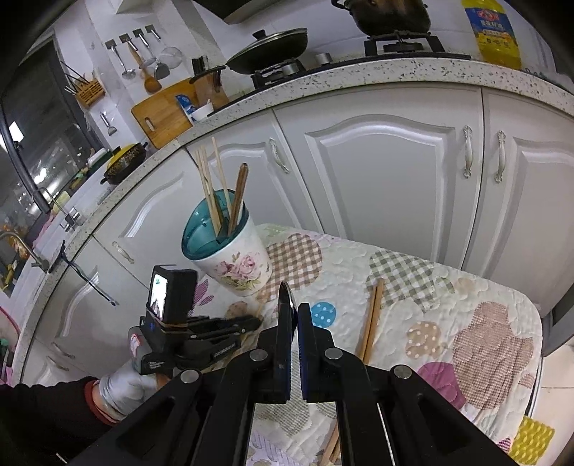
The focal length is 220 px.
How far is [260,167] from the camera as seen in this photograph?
60.9 cm

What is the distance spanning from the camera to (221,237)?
35.9 cm

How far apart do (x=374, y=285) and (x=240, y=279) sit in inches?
7.62

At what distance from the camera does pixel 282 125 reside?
45.6cm

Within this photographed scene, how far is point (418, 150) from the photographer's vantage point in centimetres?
33.7

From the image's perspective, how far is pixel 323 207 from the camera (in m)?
0.618

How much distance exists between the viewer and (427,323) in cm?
21.7

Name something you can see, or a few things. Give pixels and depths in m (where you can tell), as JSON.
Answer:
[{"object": "speckled counter", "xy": [358, 77], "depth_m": 0.267}, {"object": "oil bottle", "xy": [497, 32]}, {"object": "metal spoon", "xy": [285, 295], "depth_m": 0.125}, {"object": "chopstick", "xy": [372, 315], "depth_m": 0.252}, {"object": "cup", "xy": [232, 261], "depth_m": 0.298}]

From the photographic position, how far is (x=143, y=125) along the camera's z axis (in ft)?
2.410

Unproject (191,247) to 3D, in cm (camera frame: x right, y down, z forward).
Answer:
(-15.7, -1.1, 33.2)

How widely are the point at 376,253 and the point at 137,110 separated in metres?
1.135

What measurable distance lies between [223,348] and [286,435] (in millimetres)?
127

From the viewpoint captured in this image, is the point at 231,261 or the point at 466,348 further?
the point at 231,261

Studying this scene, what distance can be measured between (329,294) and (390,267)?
3.77 inches

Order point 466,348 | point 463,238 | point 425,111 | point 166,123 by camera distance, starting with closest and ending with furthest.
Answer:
1. point 466,348
2. point 425,111
3. point 463,238
4. point 166,123

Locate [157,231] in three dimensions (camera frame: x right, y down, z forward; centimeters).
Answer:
(-47.4, -8.3, 69.4)

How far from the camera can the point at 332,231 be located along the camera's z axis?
678mm
